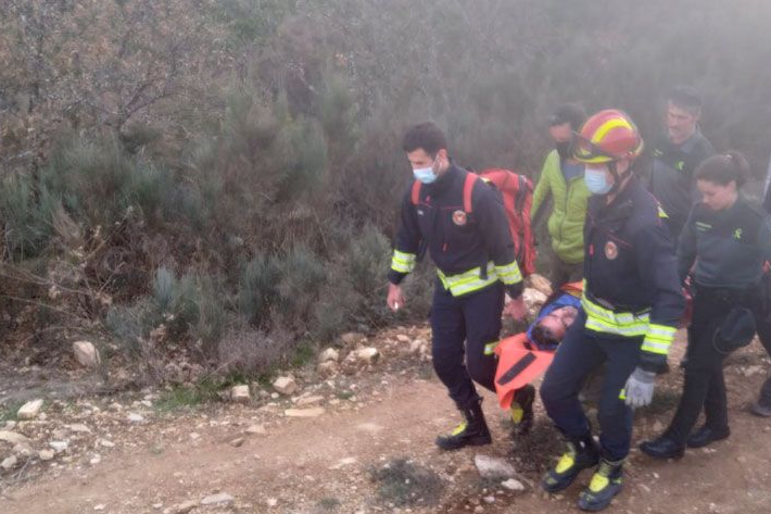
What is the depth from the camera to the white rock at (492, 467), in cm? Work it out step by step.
Opposite edges: (474, 463), (517, 473)
True size across the line of sight ≈ 23.6 cm
Apparent size = √((517 − 474)² + (473 − 463)²) = 44 px
Focal length ≈ 920 px
Distance from the camera = focal length × true size ÷ apparent size = 920 × 23.6 ÷ 44 = 493.5 cm
